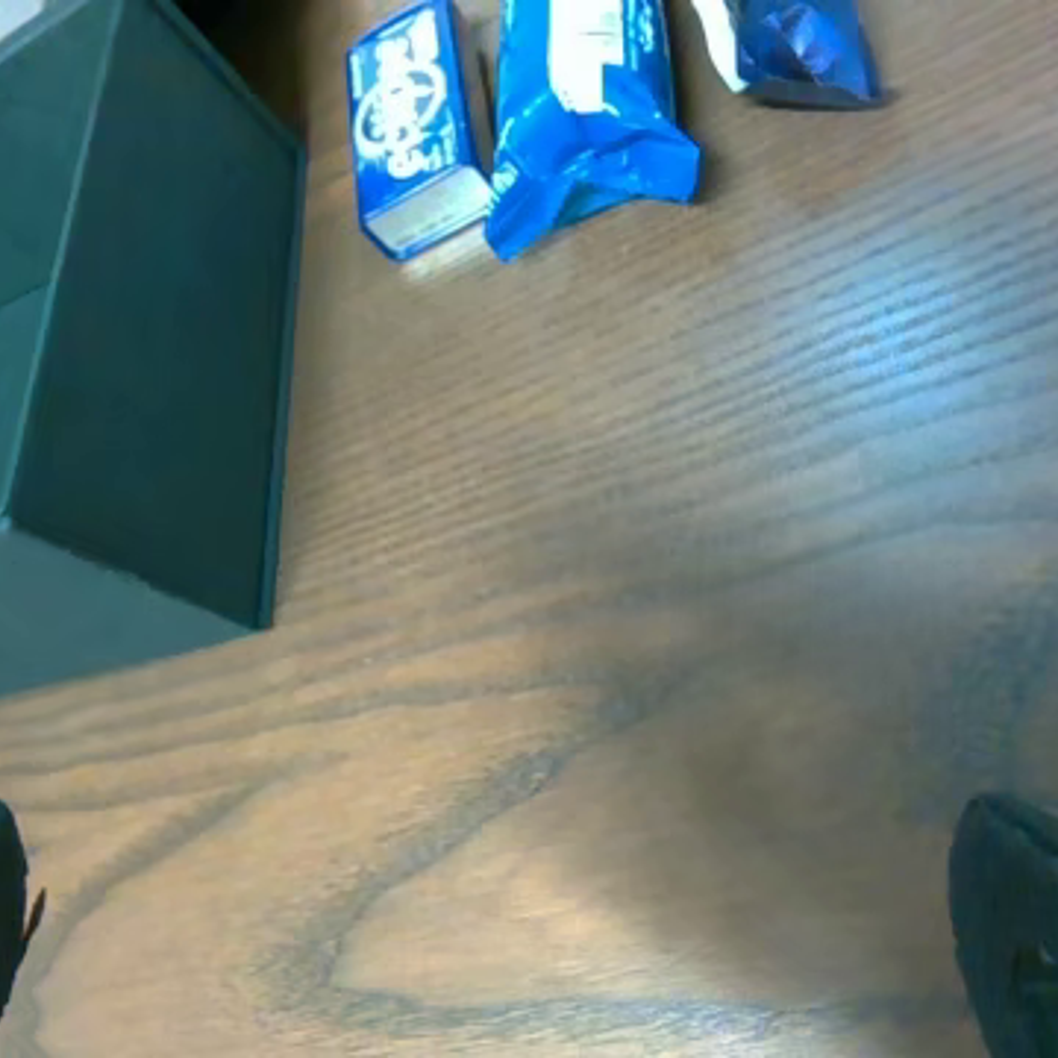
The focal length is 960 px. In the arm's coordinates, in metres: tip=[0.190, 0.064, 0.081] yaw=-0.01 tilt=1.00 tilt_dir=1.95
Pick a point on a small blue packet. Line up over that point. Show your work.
Small blue packet: at (595, 151)
Where the gripper would land: (748, 933)
Offset right in the image ≈ -0.008 m
Offset up in the image ≈ 0.169 m
Image right, in the arm's axes = (cos(yaw), sin(yaw)) = (cos(-0.01), sin(-0.01)) = (1.000, -0.010)
Image up, in the arm's axes = (-sin(yaw), cos(yaw)) = (0.010, 1.000)
Move = offset right * image right + offset up * image up = -0.008 * (1.000, -0.010) + 0.169 * (0.010, 1.000) = (-0.006, 0.169) m
Goal = tip + move = (0.190, 0.064) + (-0.006, 0.169) = (0.184, 0.233) m
Distance to move = sqrt((-0.006)^2 + 0.169^2) = 0.169 m
Lined up before moving (within 0.02 m)? 0.169 >= 0.02, so no
